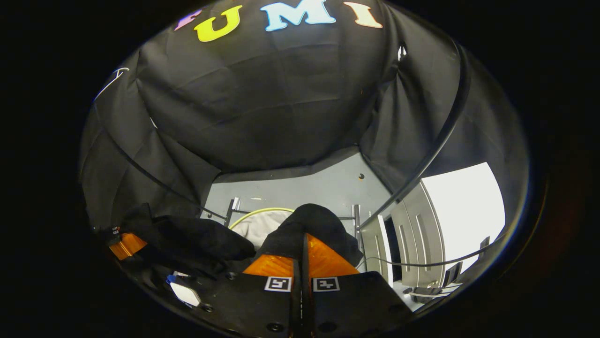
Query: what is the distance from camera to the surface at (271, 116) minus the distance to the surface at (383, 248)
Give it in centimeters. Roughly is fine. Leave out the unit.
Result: 32
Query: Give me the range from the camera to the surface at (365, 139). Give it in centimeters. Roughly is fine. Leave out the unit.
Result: 114
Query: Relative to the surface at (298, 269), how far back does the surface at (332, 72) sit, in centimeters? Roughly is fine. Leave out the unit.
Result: 52
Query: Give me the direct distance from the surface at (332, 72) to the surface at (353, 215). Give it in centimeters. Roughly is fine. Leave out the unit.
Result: 97
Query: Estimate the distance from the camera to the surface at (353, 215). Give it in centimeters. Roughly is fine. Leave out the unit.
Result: 90
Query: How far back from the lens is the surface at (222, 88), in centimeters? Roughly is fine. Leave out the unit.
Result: 58
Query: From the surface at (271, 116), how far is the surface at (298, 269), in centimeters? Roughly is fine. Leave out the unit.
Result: 84
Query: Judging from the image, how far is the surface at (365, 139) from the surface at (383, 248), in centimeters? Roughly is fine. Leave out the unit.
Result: 96
